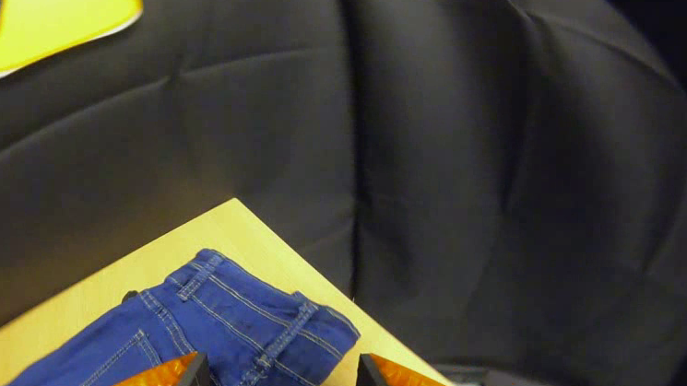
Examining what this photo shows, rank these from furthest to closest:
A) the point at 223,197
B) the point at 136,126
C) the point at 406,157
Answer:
the point at 406,157
the point at 223,197
the point at 136,126

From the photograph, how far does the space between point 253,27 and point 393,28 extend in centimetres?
24.1

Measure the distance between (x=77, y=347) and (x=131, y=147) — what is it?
0.228 m

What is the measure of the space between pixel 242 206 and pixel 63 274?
0.253 metres

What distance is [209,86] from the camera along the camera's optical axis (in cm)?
26.3

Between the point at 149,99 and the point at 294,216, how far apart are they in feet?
0.959

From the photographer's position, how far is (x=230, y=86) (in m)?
0.281

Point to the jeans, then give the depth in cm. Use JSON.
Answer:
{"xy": [202, 341], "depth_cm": 17.7}

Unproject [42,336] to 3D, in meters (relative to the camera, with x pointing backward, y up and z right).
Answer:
(-0.151, -0.165, -0.317)

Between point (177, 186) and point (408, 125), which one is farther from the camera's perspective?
point (408, 125)

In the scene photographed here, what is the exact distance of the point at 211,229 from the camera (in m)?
0.316

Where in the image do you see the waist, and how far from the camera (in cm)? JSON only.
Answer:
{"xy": [279, 307], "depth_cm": 20.4}

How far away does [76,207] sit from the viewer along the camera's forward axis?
210mm

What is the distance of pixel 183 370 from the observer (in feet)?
0.296

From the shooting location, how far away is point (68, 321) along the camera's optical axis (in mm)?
180

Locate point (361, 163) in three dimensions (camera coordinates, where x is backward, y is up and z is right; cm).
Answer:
(-52.5, 6.0, 3.2)

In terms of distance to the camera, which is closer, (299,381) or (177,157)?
(299,381)

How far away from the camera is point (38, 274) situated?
0.185 meters

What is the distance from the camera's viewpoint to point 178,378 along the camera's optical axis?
83 mm
